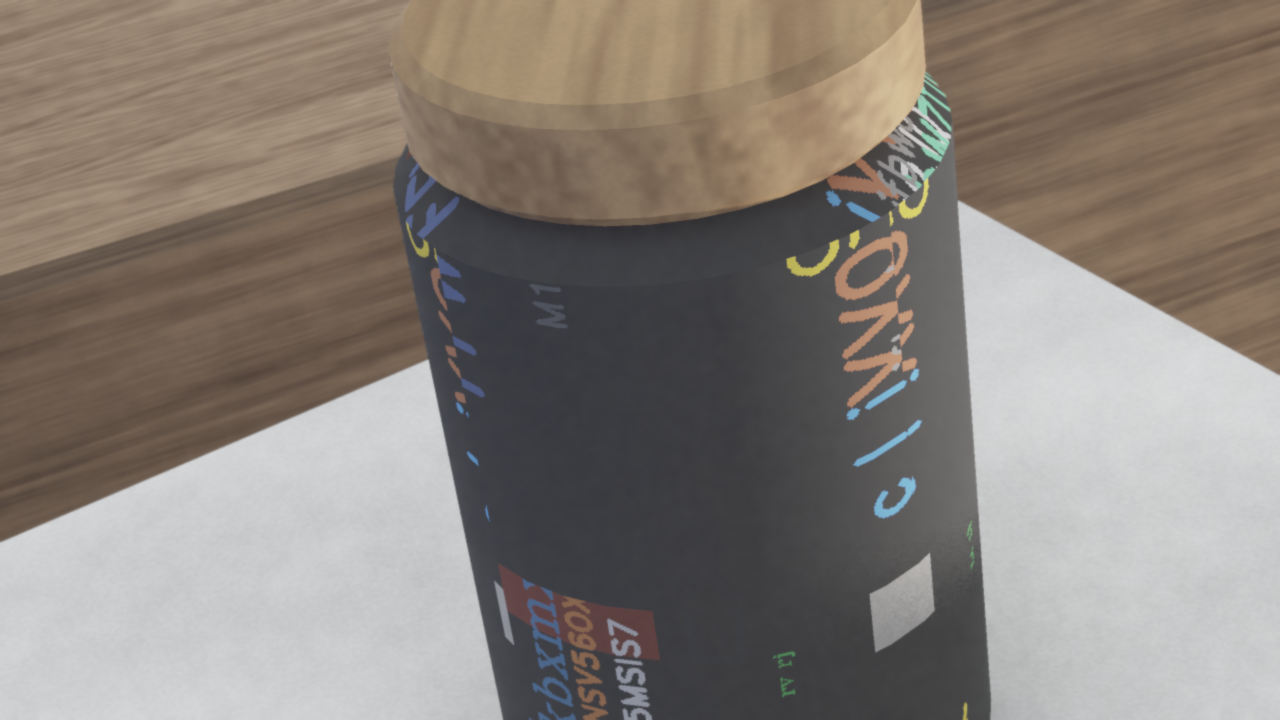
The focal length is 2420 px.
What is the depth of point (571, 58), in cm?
27.1
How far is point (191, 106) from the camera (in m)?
3.580
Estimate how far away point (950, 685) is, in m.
0.314
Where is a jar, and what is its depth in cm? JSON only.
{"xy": [699, 353], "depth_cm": 27.1}
